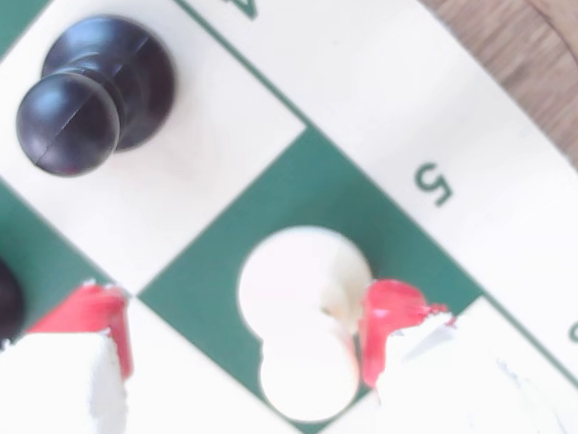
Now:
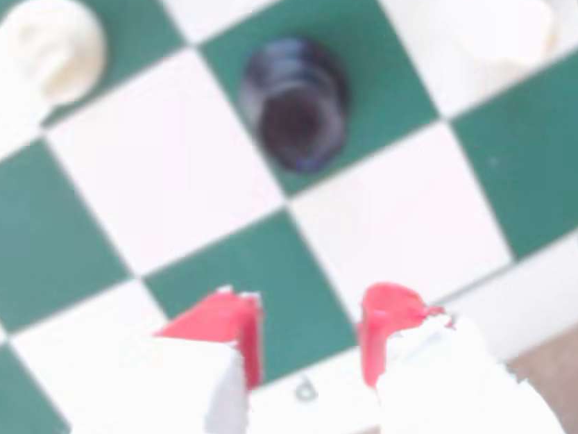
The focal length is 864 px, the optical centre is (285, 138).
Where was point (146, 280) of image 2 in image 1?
out of view
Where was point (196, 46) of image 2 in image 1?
out of view
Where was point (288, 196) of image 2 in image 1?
out of view
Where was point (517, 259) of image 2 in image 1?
out of view
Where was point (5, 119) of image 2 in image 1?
out of view
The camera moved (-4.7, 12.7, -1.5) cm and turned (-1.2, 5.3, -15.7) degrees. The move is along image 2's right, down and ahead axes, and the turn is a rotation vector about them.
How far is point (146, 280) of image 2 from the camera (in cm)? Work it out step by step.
In image 1: out of view, so can't triangulate
Depth by eye ≈ 17.6 cm
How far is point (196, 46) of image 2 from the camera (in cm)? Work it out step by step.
In image 1: out of view, so can't triangulate
Depth by eye ≈ 16.2 cm
